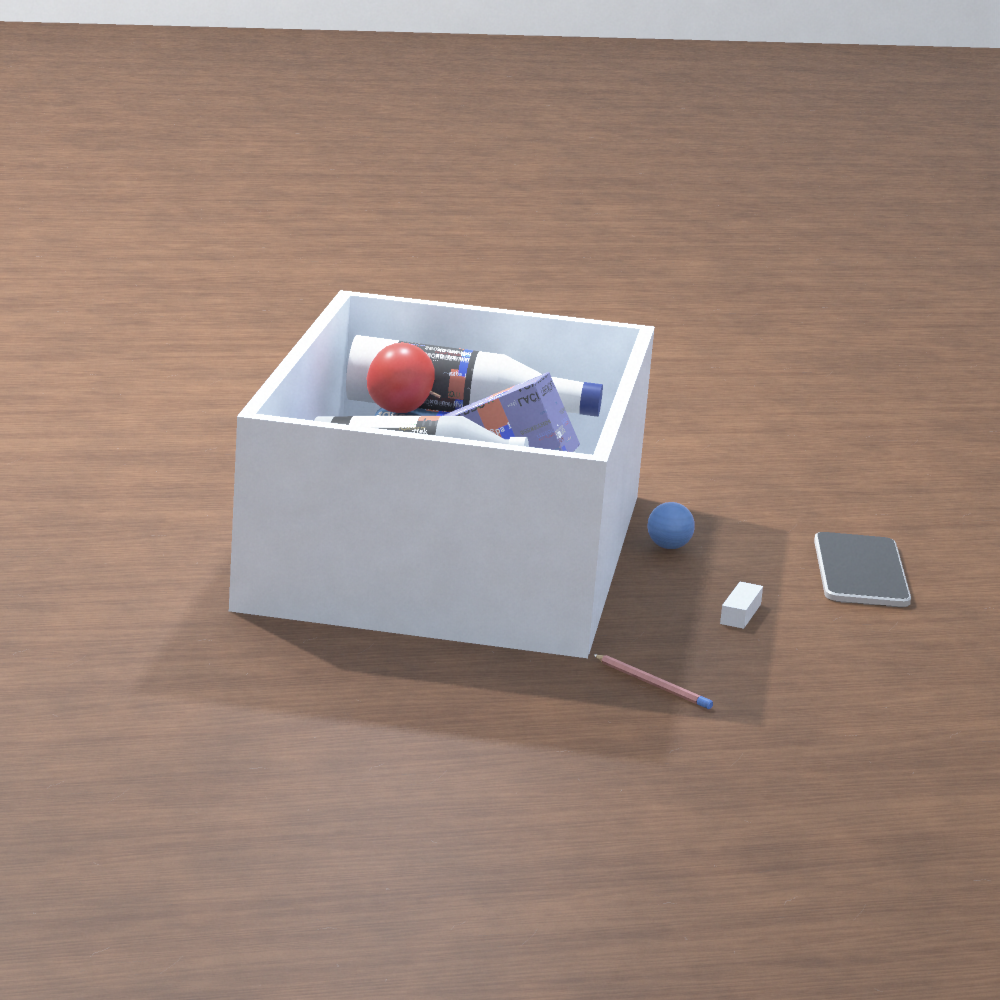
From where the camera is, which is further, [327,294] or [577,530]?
[327,294]

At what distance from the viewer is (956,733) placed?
6.626 ft

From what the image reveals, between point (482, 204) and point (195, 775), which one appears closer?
point (195, 775)

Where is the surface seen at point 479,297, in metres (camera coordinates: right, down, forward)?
(-0.025, -0.243, 3.096)

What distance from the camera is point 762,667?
6.931 feet

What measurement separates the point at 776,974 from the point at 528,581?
1.709 ft

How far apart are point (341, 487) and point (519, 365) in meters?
0.331

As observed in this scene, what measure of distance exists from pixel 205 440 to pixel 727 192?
139.3cm

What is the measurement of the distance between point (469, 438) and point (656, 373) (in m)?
0.751

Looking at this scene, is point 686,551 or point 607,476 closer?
point 607,476

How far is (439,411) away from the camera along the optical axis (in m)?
2.358

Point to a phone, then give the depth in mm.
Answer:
(861, 569), 2317 mm

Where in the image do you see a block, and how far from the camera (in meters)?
(741,605), 2.190 meters

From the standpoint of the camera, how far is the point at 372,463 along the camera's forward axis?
6.807 feet

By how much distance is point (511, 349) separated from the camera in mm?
2433

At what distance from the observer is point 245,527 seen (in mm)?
2110

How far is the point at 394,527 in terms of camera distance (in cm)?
209.0

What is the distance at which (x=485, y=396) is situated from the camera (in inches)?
92.39

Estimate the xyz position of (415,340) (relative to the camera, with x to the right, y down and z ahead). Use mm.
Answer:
(-80, -151, 2444)
